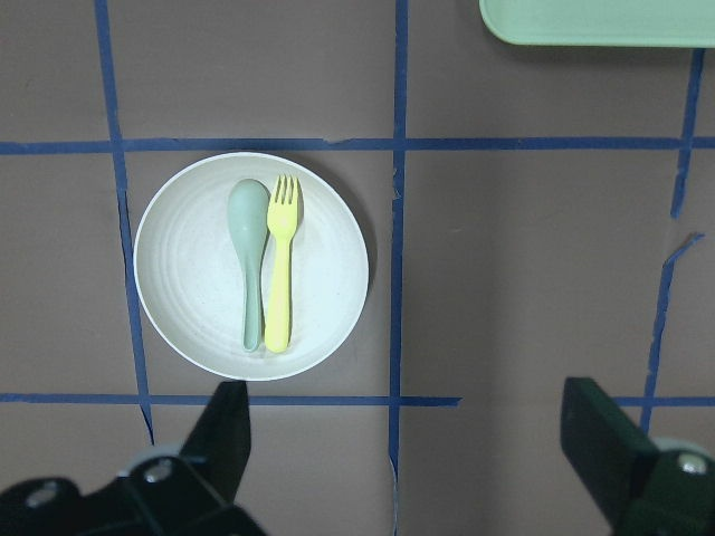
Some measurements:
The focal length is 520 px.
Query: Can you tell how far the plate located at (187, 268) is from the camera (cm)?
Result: The plate located at (187, 268) sits about 46.5 cm away.
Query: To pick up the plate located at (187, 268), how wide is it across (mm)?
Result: 197 mm or so.
